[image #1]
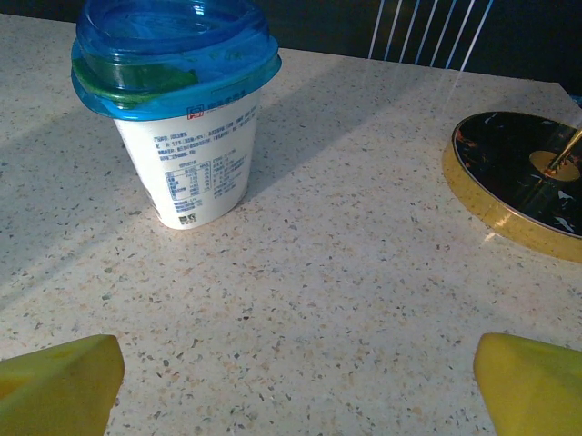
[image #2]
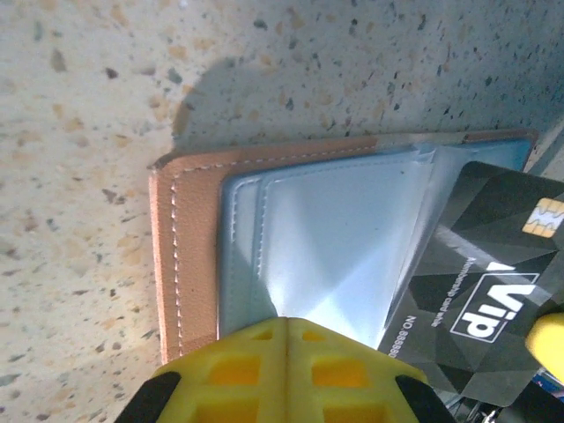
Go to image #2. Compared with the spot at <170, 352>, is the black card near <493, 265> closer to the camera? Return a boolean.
False

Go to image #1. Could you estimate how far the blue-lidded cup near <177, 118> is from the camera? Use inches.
6.0 inches.

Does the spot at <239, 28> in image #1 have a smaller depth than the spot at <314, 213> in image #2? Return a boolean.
False

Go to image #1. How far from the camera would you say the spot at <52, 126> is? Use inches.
11.0 inches.

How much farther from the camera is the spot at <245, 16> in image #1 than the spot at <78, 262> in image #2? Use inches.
3.9 inches.

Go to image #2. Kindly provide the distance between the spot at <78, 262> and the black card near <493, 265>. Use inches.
4.5 inches.

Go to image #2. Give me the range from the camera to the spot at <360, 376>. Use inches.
2.6 inches.

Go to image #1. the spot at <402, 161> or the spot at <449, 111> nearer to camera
The spot at <402, 161>.

